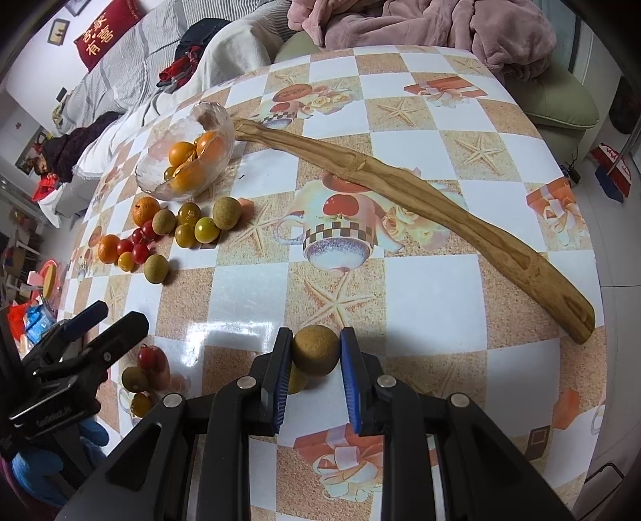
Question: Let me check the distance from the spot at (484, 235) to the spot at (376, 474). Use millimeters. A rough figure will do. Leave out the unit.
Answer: 167

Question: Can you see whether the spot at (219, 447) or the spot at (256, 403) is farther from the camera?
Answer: spot at (256, 403)

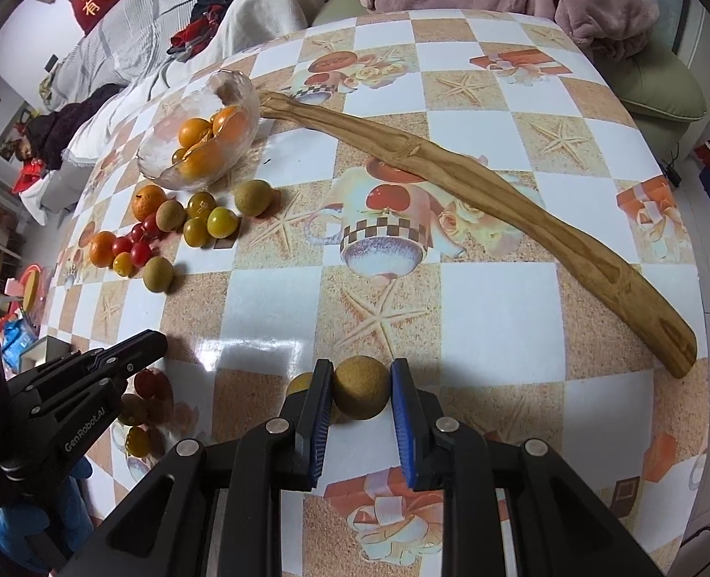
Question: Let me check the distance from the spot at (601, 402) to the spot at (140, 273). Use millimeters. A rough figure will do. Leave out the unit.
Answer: 346

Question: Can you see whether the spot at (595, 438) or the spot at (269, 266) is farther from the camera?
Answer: spot at (269, 266)

